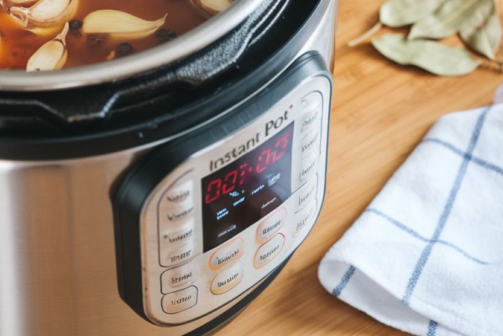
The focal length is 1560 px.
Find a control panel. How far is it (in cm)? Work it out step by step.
Pixel: (236, 206)
Edge pixels: (146, 318), (331, 87)
Size in the image = √((331 - 146)² + (318 - 87)²) = 296 px
Actual size ≈ 13.0 cm
Depth = focal length · actual size / size in the image = 1560 · 13.0 / 296 = 68.5 cm
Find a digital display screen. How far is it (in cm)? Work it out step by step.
Pixel: (246, 188)
Edge pixels: (204, 250), (292, 122)
Size in the image = √((292 - 204)² + (250 - 122)²) = 155 px
Actual size ≈ 6.8 cm
Depth = focal length · actual size / size in the image = 1560 · 6.8 / 155 = 68.4 cm
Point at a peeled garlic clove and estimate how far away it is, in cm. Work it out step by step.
Pixel: (120, 24)
Edge pixels: (82, 22), (161, 26)
Size in the image = √((161 - 82)² + (26 - 22)²) = 79 px
Actual size ≈ 3.9 cm
Depth = focal length · actual size / size in the image = 1560 · 3.9 / 79 = 77.0 cm
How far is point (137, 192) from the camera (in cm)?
64.9
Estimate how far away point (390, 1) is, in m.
0.922
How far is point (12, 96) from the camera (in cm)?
63.7
